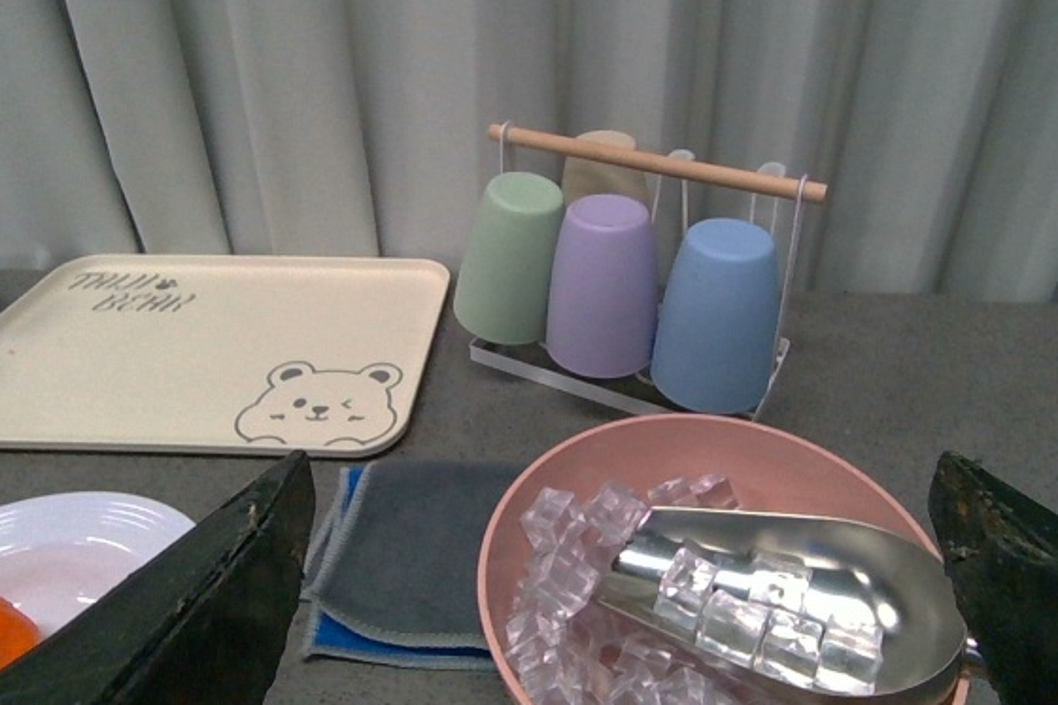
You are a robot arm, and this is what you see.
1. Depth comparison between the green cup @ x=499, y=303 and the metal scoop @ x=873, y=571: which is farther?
The green cup, by depth.
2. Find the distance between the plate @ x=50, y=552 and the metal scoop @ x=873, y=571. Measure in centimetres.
It's about 43.2 centimetres.
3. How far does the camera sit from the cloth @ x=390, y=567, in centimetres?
Roughly 42.3 centimetres from the viewpoint.
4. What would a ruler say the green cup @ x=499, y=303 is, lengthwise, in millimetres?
About 122 millimetres, I think.
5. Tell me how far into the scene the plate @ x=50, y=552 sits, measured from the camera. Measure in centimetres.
About 42.2 centimetres.
